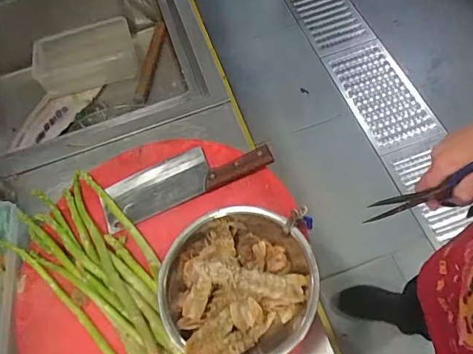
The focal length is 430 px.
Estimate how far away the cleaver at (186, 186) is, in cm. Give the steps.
Endpoints: (104, 215), (266, 144)
Actual span ~ 29.6 cm
Span in pixels = sqrt((266 - 104)**2 + (215 - 144)**2) = 177 px
Distance from the camera = focal length * actual span / span in pixels = 430 * 29.6 / 177 = 71.9 cm
